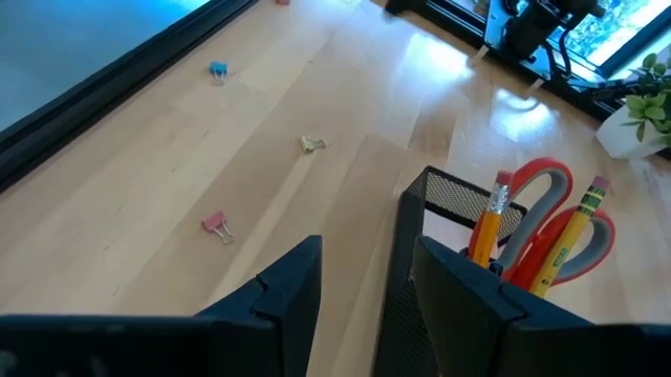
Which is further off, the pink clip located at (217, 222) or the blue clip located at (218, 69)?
The blue clip

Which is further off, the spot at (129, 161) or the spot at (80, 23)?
The spot at (80, 23)

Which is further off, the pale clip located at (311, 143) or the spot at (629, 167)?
The spot at (629, 167)

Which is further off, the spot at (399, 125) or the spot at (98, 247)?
The spot at (399, 125)

